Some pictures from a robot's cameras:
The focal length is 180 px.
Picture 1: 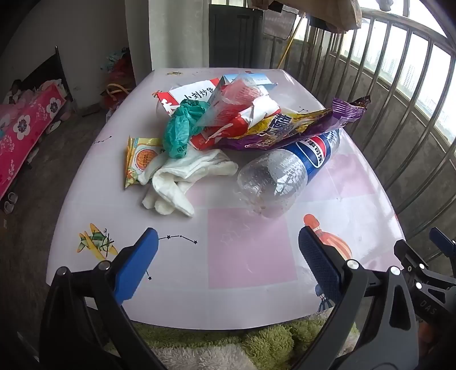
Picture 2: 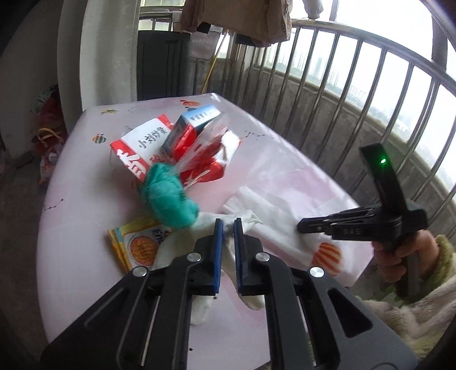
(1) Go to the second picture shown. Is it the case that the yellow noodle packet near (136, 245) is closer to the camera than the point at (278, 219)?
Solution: yes
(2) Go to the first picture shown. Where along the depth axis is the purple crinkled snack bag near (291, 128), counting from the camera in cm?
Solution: 20.6
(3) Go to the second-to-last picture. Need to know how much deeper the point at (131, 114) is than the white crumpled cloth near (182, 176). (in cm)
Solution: 12.7
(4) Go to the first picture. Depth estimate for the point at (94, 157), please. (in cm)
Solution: 23.9
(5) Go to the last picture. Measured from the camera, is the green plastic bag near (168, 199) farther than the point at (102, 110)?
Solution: no
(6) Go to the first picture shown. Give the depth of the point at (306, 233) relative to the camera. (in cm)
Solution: 9.3
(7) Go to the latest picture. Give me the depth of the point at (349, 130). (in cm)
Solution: 72.7
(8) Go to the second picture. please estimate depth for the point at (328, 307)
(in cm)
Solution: 4.3
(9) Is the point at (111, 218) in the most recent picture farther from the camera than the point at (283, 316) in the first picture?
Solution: yes
